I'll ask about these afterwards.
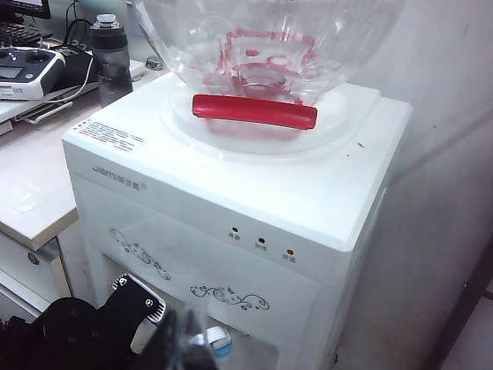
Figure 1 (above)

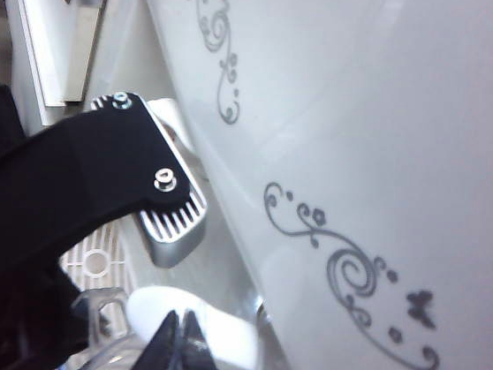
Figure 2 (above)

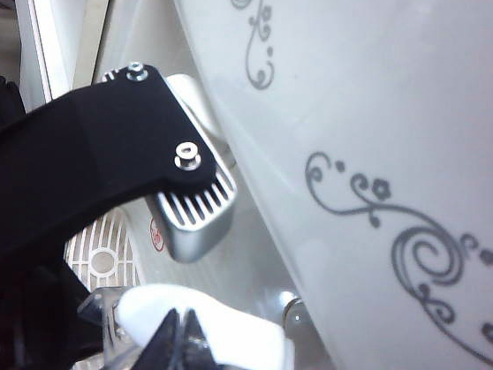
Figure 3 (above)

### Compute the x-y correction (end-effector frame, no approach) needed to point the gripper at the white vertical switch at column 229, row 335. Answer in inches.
0.5 inches to the right; 0.3 inches down.

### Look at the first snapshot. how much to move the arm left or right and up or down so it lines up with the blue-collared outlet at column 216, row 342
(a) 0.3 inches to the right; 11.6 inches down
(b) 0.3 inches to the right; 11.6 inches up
a

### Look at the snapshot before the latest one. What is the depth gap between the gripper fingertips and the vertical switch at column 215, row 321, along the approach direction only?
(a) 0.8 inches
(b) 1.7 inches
a

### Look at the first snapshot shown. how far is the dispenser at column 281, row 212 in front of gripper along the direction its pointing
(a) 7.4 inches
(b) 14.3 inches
a

